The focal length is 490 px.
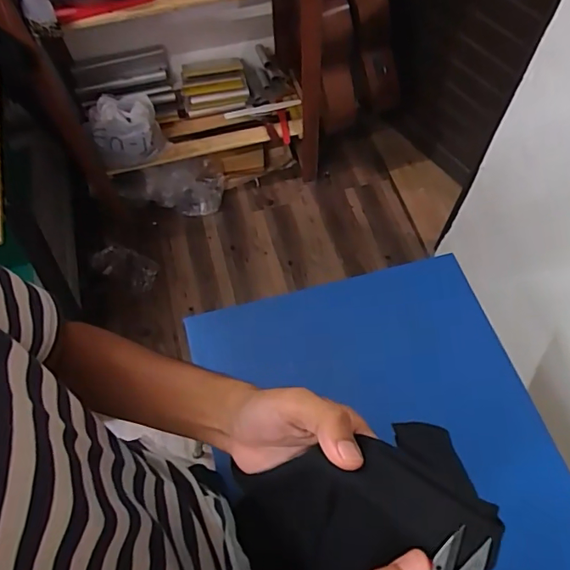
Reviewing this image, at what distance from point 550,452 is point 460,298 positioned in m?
0.277

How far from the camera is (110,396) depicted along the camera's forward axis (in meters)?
0.418

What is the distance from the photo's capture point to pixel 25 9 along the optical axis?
1145 mm

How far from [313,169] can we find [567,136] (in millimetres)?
1088

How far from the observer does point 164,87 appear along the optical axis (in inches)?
68.12

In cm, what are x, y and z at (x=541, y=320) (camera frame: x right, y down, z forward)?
(62.9, 8.6, 119.3)

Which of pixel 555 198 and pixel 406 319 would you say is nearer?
pixel 406 319

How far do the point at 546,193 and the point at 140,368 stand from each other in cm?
108.6

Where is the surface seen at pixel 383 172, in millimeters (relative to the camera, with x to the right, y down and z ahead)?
(404, -459, 1989)

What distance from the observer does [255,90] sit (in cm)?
185.7

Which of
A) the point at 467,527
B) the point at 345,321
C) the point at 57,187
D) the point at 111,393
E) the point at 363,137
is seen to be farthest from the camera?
the point at 363,137

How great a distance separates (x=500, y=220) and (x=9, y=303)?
1.243 metres

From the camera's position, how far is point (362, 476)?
260 millimetres

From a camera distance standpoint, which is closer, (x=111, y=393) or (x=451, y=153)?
(x=111, y=393)

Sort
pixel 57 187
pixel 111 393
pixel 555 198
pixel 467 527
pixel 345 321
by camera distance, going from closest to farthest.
pixel 467 527 < pixel 111 393 < pixel 345 321 < pixel 555 198 < pixel 57 187

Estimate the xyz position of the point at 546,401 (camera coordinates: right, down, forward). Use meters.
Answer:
(0.639, 0.285, 1.189)

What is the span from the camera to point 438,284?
33.24 inches

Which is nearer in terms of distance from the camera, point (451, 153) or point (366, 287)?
point (366, 287)

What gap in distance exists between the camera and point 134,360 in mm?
429

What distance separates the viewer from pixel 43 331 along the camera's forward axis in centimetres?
40.1

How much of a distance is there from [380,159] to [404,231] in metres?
0.344

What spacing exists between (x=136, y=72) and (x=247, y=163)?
20.33 inches

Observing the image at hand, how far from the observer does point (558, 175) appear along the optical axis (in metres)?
1.109
